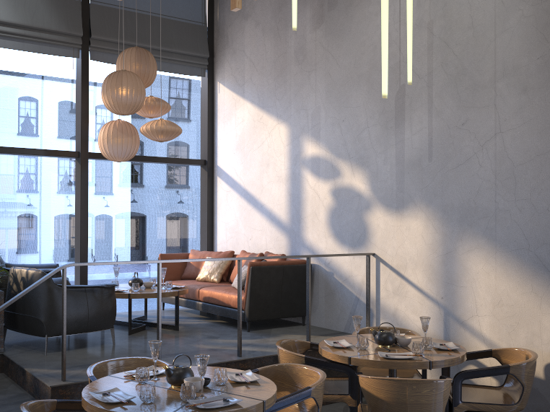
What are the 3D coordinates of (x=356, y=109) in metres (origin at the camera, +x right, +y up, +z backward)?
(0.85, 1.00, -6.68)

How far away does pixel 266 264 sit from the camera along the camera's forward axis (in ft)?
22.3

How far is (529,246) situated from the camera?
5.08m

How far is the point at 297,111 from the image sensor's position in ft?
24.5

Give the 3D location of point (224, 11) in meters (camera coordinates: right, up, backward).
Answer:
(-0.69, 2.68, -8.82)

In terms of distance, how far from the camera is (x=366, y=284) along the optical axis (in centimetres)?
641

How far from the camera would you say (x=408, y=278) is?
608cm

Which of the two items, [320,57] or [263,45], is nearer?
[320,57]

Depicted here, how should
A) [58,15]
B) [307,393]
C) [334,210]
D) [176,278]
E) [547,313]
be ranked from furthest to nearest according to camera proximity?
[176,278], [58,15], [334,210], [547,313], [307,393]

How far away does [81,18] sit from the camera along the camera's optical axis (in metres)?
7.90

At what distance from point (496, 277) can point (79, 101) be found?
17.6 ft

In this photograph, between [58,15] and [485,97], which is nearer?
[485,97]

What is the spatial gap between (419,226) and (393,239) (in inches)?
14.0

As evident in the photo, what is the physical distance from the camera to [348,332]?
22.1 ft

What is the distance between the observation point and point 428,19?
594 centimetres

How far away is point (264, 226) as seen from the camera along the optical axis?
797cm

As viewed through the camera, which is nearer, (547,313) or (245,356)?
(547,313)

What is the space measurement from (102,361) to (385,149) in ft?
11.3

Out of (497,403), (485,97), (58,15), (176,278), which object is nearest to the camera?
(497,403)

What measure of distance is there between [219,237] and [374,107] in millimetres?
3285

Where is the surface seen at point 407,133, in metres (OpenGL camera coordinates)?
(1.25, 0.68, -6.12)

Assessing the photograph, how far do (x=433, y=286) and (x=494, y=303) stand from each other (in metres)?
0.63

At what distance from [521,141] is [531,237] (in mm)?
763
